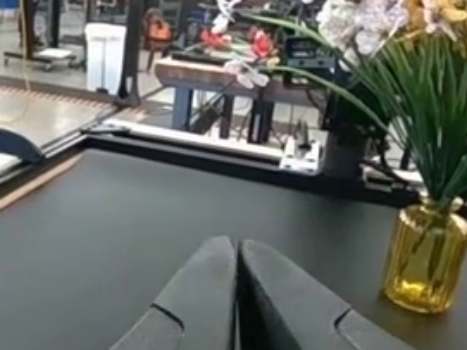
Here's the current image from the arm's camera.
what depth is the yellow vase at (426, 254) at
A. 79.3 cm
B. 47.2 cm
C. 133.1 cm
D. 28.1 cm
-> B.
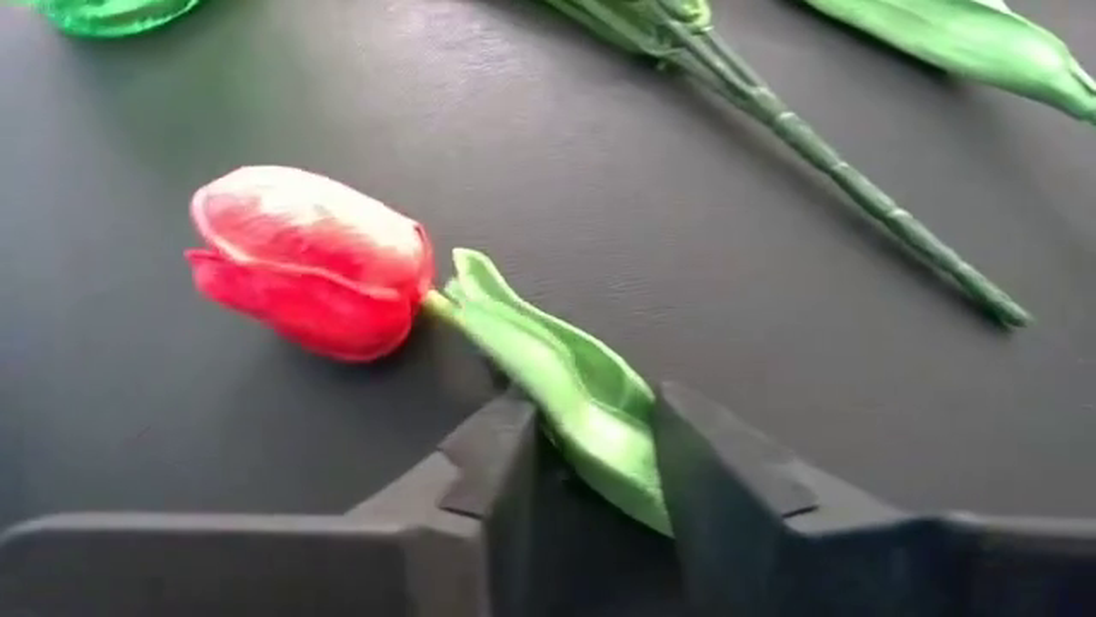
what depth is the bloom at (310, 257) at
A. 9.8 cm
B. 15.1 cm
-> A.
